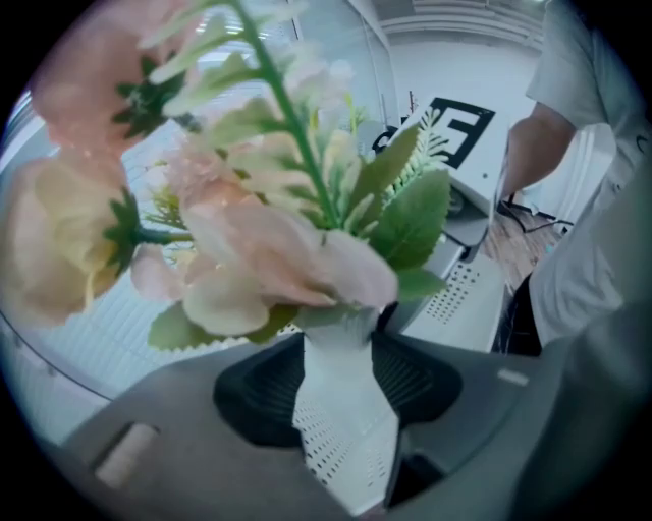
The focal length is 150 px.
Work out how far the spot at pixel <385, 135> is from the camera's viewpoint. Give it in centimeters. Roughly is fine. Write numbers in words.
Sixty-nine centimetres

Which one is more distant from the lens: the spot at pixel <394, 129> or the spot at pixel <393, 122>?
The spot at pixel <393, 122>

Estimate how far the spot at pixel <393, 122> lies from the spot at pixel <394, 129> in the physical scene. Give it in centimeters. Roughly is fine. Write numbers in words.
One hundred twenty-eight centimetres

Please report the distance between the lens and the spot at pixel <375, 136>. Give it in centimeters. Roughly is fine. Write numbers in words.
One hundred two centimetres

